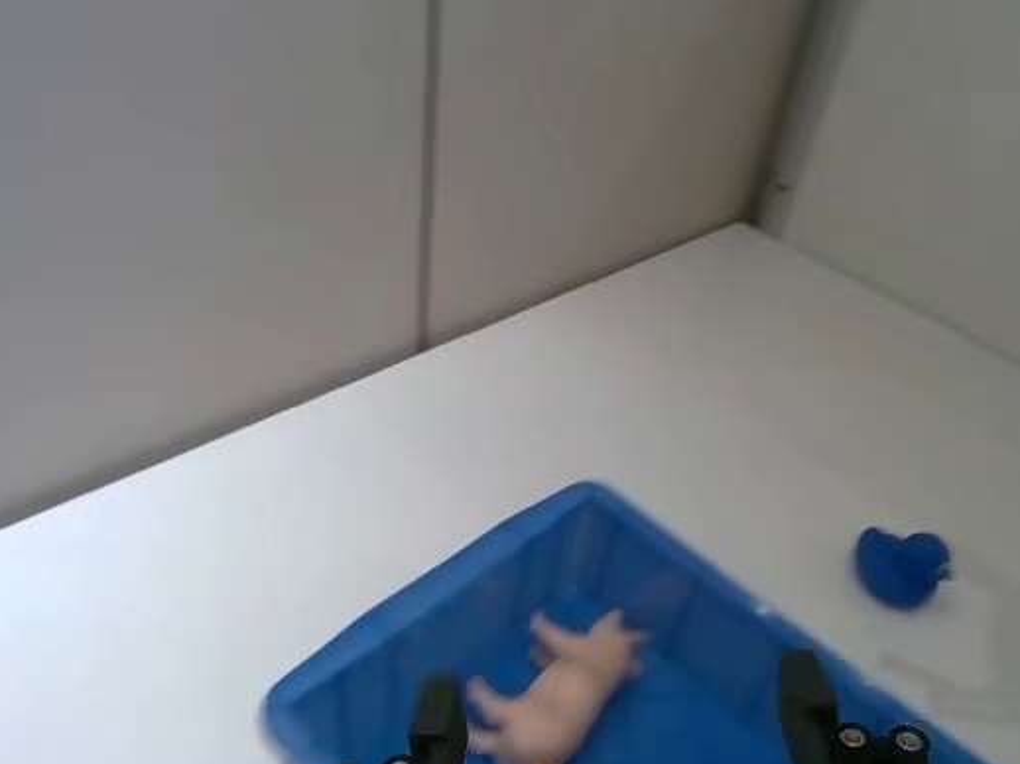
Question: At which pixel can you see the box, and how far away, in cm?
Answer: (652, 577), 35.7 cm

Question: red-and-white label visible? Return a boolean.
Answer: false

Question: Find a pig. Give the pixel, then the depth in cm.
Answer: (552, 696), 32.0 cm

